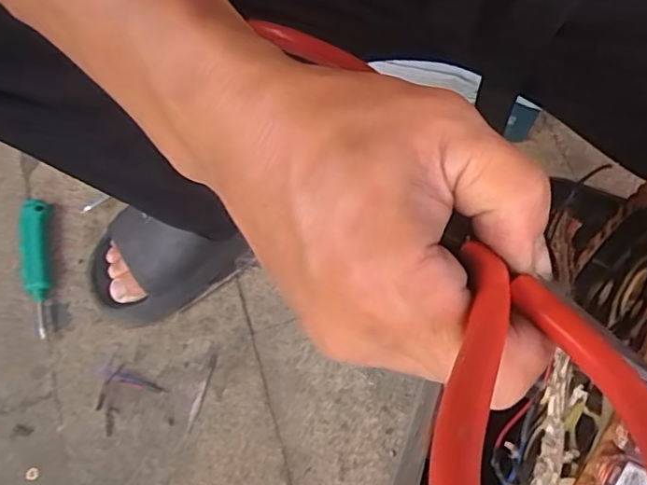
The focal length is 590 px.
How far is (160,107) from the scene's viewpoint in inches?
6.89

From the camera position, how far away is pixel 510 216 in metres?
0.154

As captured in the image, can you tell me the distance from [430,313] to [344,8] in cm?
26.7

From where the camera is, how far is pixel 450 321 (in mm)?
141

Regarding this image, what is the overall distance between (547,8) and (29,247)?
52.8cm

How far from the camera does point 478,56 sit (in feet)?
1.221

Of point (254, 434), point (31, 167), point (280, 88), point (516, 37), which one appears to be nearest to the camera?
point (280, 88)

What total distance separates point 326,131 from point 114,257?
1.636 feet

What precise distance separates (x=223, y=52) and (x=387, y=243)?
72mm

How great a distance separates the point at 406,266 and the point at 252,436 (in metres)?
0.467

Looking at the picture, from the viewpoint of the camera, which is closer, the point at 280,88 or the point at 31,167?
the point at 280,88

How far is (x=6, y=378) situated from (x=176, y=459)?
0.191 metres

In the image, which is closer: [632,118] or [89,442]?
[632,118]

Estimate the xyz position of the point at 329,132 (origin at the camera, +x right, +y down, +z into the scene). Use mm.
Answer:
(2, -29, 154)

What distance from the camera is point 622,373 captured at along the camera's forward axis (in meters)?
0.137

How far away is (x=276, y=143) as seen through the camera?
15.8 centimetres

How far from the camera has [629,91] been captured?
1.223ft

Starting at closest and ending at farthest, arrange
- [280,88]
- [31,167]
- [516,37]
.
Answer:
[280,88], [516,37], [31,167]

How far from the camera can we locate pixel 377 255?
0.143 m

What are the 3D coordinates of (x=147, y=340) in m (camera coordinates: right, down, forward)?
(-0.176, 0.099, 0.598)

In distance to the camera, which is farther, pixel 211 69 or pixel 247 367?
pixel 247 367

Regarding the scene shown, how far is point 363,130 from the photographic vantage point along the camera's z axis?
0.153 m

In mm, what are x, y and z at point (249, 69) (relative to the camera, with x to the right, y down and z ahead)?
(-20, -48, 164)
